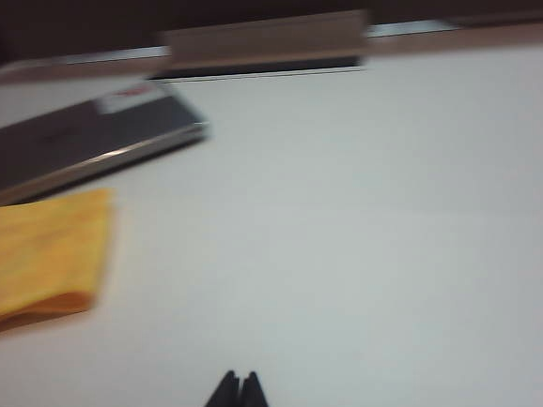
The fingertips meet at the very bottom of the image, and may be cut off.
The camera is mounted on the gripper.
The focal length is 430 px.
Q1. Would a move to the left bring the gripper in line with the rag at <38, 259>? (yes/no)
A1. yes

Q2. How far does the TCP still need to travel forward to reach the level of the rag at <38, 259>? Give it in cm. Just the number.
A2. 19.8

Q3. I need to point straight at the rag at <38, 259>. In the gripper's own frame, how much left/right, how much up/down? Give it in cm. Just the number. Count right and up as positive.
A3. [-18.1, -11.2]

